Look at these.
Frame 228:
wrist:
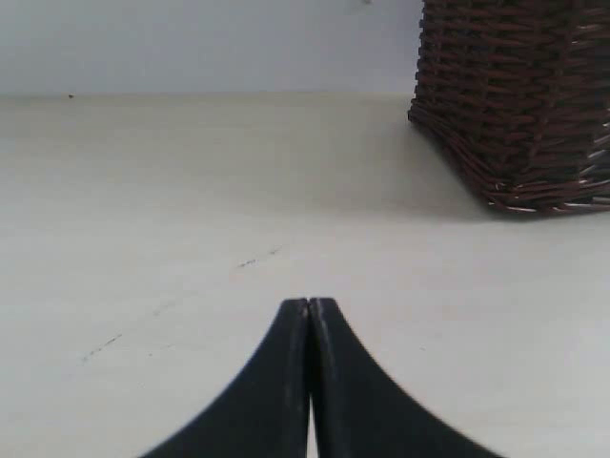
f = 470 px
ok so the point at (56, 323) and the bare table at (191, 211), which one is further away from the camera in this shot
The bare table at (191, 211)

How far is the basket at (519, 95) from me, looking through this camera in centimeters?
39 cm

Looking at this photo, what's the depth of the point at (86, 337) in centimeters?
31 cm

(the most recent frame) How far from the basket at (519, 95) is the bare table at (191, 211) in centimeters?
30 cm

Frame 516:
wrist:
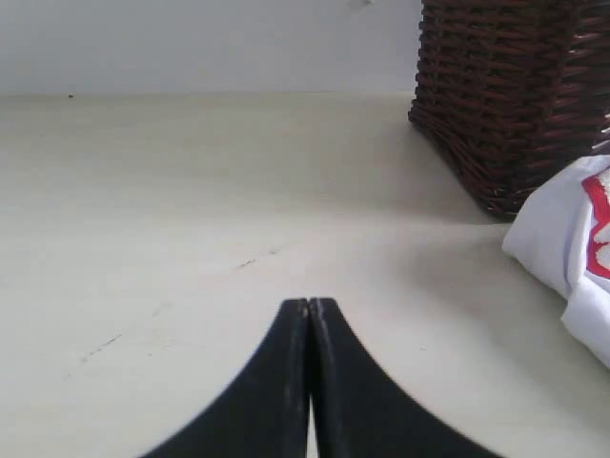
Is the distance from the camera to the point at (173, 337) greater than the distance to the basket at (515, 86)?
No

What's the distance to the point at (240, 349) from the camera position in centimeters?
31 cm

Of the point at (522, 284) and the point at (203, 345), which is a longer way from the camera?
The point at (522, 284)

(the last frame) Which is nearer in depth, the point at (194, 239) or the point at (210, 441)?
The point at (210, 441)

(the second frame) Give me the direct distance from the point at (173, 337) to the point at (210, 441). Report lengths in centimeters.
27 cm

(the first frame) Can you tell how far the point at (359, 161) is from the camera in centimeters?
51 cm

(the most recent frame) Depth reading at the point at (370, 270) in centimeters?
37 cm

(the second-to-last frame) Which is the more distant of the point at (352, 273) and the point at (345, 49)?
The point at (345, 49)

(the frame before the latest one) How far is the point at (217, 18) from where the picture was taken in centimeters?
61 cm

